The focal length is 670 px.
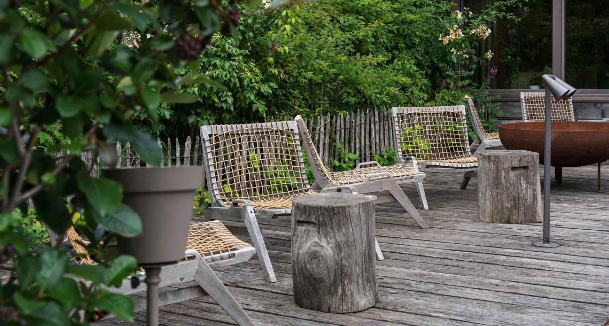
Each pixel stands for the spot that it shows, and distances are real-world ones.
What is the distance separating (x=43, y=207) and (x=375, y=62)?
6939mm

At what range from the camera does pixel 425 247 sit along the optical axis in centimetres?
433

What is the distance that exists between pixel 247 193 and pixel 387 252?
979 millimetres

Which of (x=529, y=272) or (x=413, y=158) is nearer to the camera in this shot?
(x=529, y=272)

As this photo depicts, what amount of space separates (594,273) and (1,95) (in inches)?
158

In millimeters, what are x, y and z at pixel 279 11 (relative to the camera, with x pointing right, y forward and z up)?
(-239, 6418, 1456)

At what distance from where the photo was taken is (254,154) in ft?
14.4

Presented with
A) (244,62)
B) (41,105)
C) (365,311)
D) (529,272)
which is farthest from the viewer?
(244,62)

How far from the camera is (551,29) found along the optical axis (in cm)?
971

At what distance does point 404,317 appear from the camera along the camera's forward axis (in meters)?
3.01

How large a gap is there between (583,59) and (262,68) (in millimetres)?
5436

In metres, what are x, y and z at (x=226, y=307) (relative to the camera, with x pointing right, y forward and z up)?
(-0.32, 2.72, -0.59)

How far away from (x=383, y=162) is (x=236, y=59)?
253 cm

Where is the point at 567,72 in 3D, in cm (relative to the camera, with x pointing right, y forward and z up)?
(380, 966, 130)

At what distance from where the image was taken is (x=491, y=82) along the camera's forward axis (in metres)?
10.2

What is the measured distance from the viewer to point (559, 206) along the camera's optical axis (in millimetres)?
5812

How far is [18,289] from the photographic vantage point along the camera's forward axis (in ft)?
3.51

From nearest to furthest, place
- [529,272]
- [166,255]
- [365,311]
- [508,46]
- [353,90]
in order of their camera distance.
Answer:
[166,255] < [365,311] < [529,272] < [353,90] < [508,46]

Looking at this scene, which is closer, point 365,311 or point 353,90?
point 365,311

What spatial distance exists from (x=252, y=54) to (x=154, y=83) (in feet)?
18.2

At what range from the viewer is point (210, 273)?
2.69m

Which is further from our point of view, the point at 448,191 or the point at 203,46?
the point at 448,191

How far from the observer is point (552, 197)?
627cm
